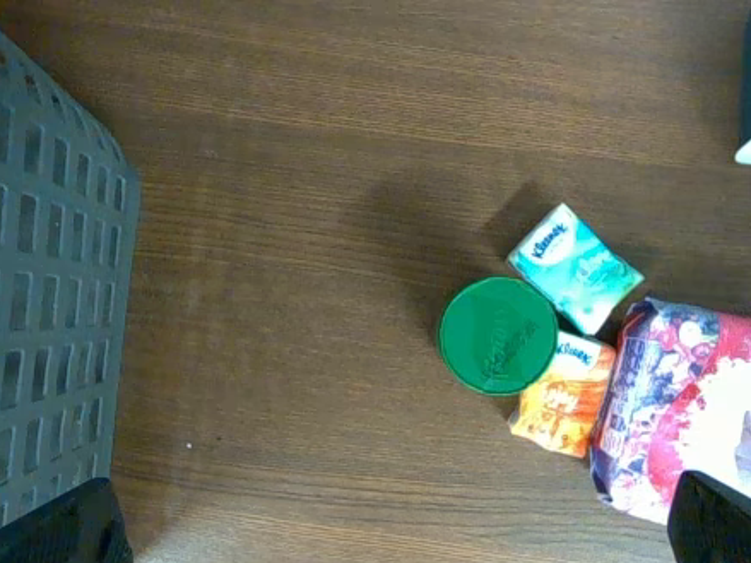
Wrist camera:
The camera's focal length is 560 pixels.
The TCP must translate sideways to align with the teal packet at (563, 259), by 105 mm right.
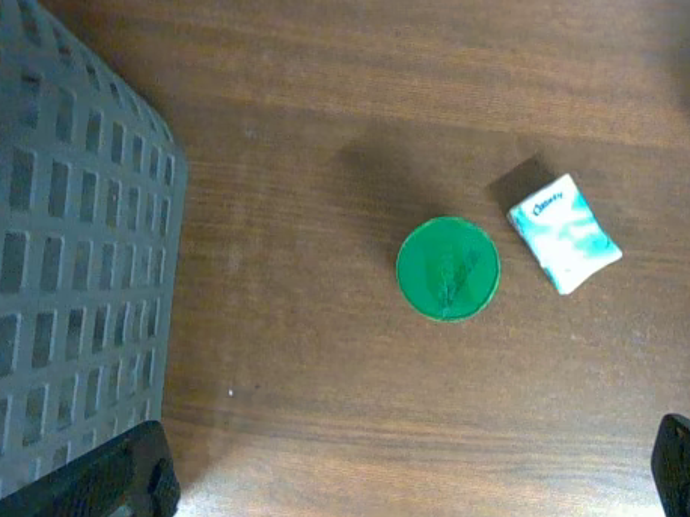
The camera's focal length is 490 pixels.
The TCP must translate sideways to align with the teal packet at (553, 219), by 102 mm right.
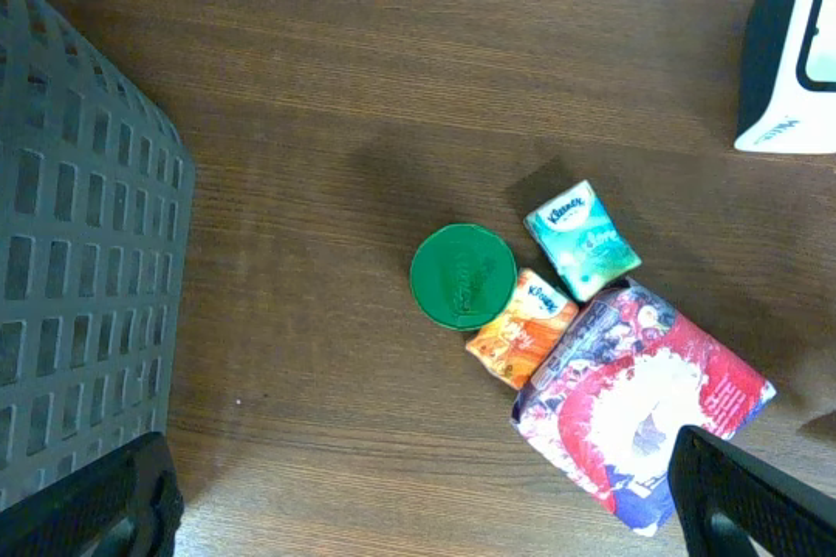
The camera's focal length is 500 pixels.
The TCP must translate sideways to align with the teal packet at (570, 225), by 103 mm right.
